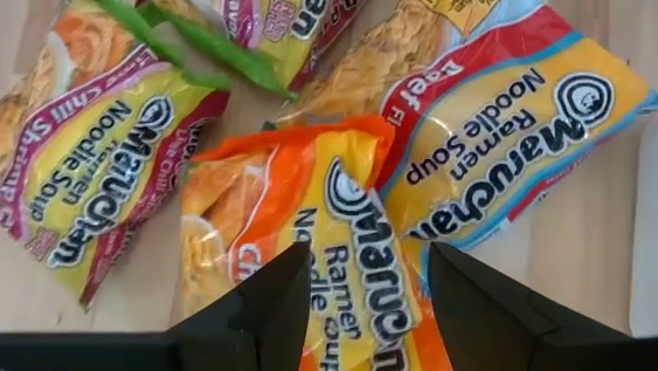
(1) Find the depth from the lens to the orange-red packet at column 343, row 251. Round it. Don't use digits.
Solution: Thirteen centimetres.
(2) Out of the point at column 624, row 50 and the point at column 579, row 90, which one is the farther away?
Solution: The point at column 624, row 50.
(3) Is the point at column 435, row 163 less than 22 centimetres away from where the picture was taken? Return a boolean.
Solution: True
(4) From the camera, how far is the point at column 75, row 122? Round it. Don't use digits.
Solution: Eighteen centimetres.
